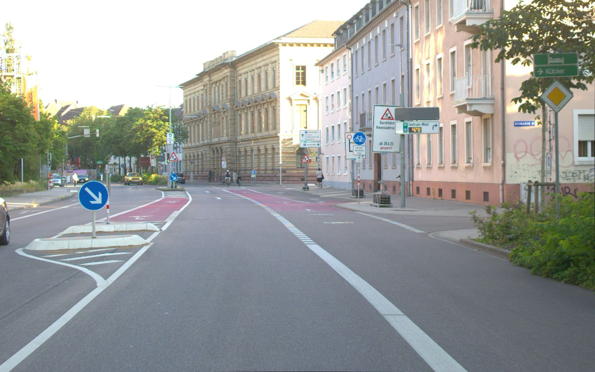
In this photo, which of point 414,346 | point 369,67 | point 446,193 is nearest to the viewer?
point 414,346

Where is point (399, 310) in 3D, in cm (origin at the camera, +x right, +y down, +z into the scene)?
(116, 142, 1186)

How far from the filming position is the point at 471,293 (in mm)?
13687

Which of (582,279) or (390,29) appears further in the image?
(390,29)

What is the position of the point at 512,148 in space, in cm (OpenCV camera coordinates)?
(840, -131, 4120)

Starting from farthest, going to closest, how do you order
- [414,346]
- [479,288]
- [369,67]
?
[369,67]
[479,288]
[414,346]

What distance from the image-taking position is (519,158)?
40.8 meters

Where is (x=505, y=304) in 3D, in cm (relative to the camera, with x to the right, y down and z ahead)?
(251, 145, 1271)

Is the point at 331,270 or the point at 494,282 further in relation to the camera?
the point at 331,270

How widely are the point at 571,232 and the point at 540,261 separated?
34.0 inches

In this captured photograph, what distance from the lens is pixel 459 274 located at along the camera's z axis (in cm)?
1610

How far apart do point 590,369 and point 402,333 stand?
210cm

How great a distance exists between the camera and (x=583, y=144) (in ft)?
134

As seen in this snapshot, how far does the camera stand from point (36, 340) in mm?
9461

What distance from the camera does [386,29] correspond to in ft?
231

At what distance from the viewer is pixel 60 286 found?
14.0 m

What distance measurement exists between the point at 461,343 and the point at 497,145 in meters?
35.3

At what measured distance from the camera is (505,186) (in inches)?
1659

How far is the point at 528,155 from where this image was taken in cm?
4079

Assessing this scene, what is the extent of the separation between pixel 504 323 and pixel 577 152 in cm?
3129

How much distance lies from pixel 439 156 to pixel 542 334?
1796 inches

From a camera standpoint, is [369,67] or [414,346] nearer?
[414,346]

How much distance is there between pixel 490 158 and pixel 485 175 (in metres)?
0.98
